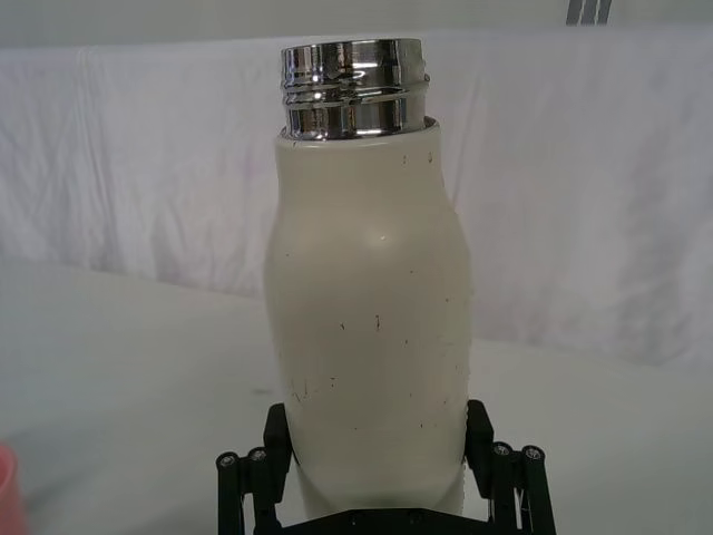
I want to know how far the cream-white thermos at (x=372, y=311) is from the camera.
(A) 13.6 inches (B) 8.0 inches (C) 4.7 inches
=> C
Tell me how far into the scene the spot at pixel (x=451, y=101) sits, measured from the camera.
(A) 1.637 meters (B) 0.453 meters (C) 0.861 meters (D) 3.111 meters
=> B
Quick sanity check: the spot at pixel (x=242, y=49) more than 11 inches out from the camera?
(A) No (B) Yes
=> B
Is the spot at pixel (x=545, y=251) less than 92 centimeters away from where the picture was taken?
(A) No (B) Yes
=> B
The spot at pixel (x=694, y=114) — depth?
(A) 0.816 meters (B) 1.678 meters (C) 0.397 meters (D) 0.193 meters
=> C
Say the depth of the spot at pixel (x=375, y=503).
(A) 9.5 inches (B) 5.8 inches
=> B
